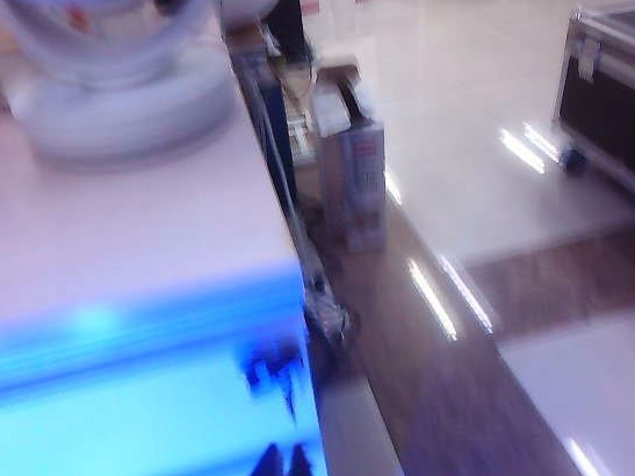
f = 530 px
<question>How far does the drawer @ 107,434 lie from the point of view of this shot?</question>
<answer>~38.1 centimetres</answer>
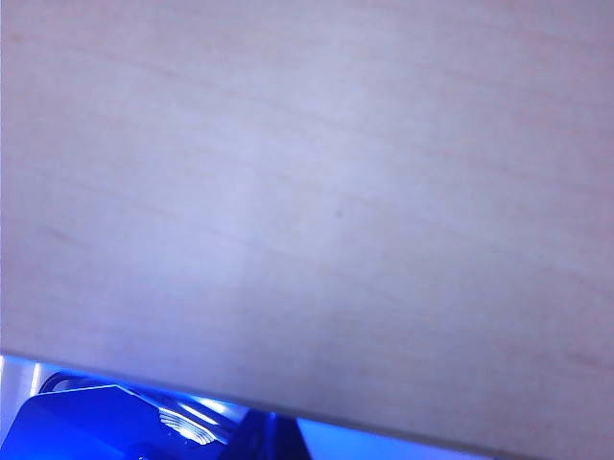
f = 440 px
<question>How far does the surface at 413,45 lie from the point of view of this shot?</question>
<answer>~6.7 centimetres</answer>
